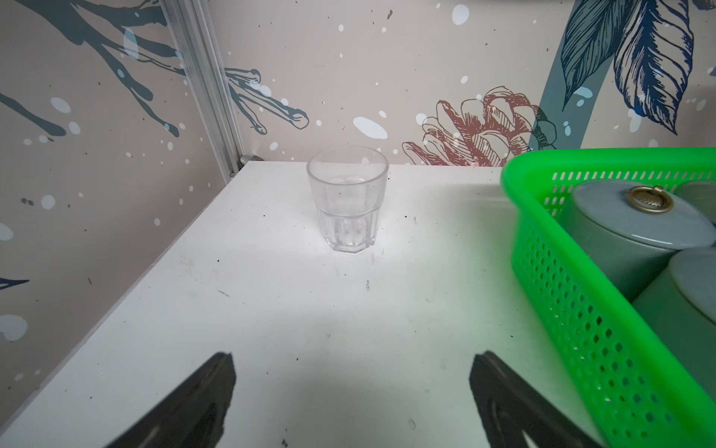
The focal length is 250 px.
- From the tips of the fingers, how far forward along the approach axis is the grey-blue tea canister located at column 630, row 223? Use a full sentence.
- To be level with the grey-blue tea canister located at column 630, row 223, the gripper must still advance 3 inches.
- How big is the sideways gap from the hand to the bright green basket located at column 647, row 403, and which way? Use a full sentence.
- To be in line with the bright green basket, the fingertips should slide 6 inches right.
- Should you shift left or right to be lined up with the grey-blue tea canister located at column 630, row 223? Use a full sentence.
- With respect to the fingers, the grey-blue tea canister located at column 630, row 223 is located on the right.
